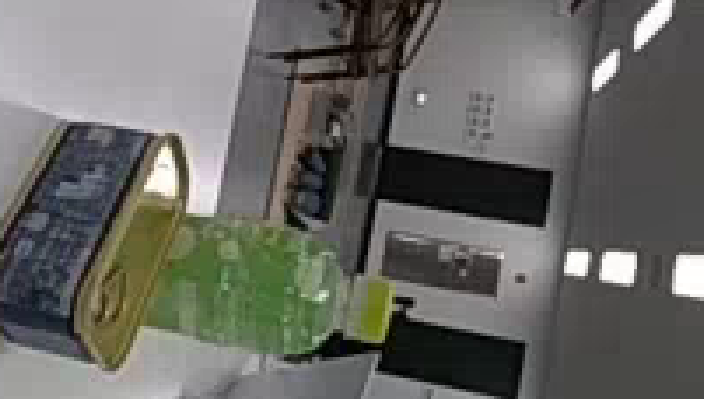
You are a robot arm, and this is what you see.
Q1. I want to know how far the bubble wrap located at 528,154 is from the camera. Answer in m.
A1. I can't spot any bubble wrap.

Q2. I'd like the distance from the camera to the green bottle located at 243,285. Answer in m.
A2. The image puts the green bottle located at 243,285 at a depth of 0.35 meters.

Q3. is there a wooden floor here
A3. No.

